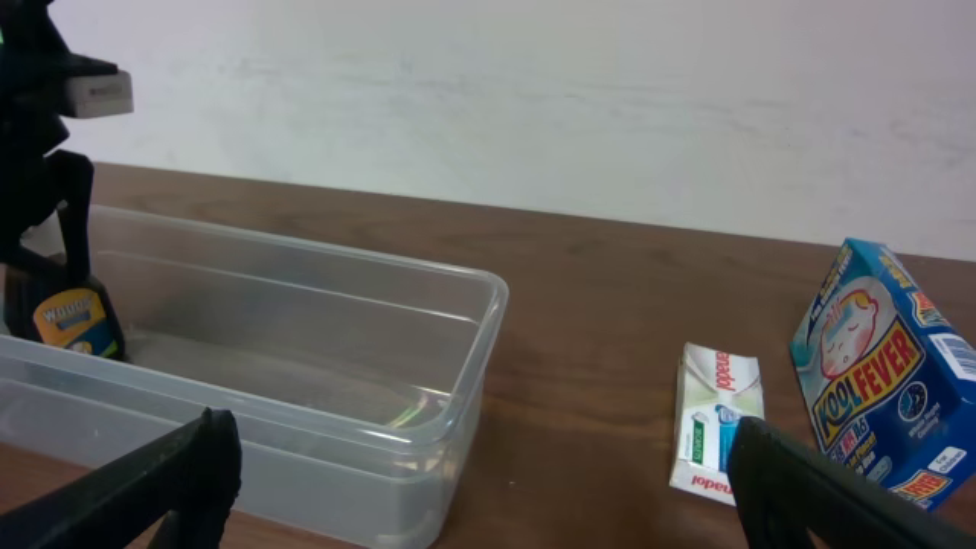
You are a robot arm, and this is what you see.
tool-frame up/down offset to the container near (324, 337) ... 0.117 metres down
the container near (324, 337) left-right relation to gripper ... left
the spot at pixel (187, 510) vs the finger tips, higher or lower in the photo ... lower
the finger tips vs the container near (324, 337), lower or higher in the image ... lower
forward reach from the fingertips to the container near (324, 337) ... 0.227 metres
